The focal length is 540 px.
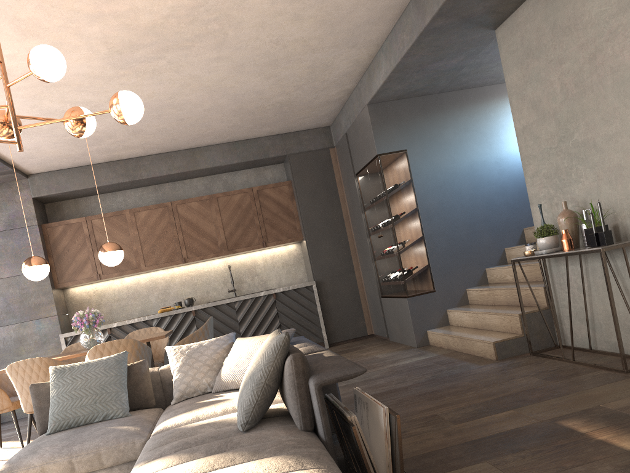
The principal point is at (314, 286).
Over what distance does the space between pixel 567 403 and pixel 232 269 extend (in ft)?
18.2

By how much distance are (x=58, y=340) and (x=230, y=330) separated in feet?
7.23

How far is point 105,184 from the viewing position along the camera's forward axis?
718 cm

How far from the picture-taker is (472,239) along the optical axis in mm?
6195

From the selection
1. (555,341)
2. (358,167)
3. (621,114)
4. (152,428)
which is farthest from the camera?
(358,167)

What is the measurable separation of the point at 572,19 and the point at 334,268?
14.7 ft

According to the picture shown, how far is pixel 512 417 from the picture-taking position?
3.09 metres

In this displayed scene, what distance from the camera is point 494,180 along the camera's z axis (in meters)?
6.25

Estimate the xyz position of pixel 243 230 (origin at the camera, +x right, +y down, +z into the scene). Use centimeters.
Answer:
(-100, -78, 761)

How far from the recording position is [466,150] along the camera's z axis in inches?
244

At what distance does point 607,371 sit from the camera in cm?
361

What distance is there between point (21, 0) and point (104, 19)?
55 cm

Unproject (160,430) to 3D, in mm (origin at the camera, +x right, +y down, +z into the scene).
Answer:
(-881, 822, 3094)

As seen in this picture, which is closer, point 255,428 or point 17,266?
point 255,428

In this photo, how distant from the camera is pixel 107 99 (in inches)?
203

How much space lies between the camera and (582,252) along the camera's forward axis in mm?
3631

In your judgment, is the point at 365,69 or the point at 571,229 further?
the point at 365,69

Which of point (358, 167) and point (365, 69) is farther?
point (358, 167)

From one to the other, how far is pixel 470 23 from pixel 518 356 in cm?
276

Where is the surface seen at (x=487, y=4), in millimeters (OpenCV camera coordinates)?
(1305, -2129, 4110)

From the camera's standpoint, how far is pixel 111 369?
364cm

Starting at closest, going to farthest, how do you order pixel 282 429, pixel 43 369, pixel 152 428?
pixel 282 429 < pixel 152 428 < pixel 43 369

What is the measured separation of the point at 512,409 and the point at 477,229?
3.35 meters
